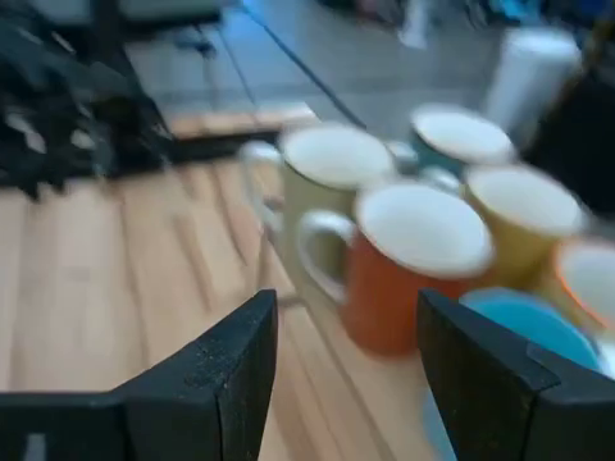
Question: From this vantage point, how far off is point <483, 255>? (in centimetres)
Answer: 26.4 cm

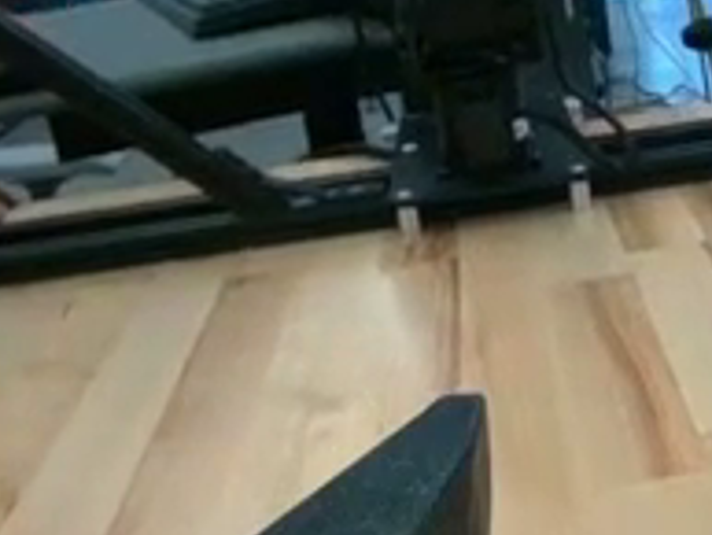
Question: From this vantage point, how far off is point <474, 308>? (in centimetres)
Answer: 62.2 cm

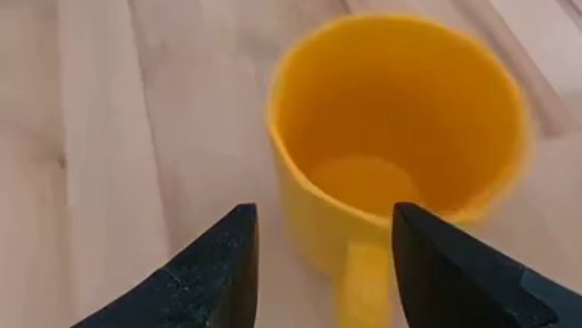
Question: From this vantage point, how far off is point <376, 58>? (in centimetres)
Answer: 21.9 cm

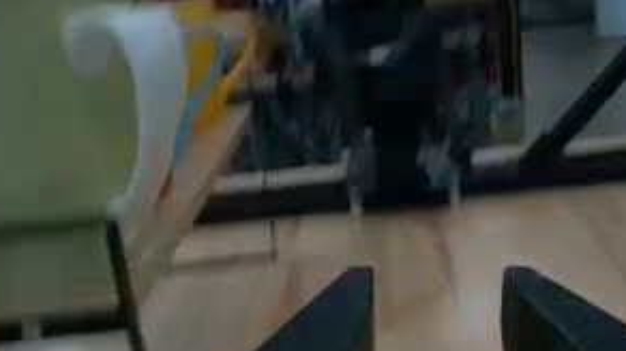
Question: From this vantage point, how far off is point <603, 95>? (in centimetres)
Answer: 72.0 cm

